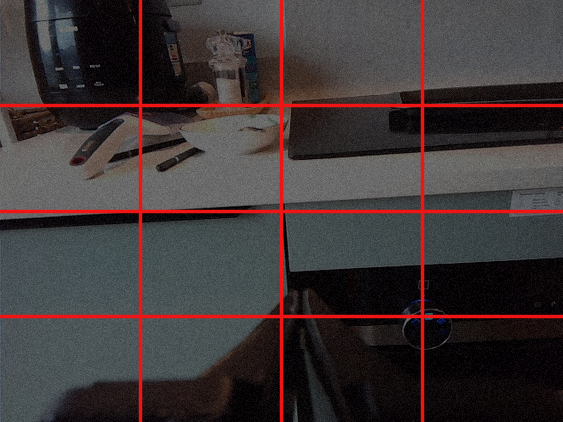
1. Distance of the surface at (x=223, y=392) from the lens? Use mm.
56
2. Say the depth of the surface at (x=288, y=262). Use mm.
413
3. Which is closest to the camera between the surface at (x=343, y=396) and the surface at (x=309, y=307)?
surface at (x=343, y=396)
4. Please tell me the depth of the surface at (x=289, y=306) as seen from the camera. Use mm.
117
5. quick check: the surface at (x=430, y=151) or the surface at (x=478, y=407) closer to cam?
surface at (x=478, y=407)
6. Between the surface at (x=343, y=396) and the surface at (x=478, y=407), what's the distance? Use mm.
27
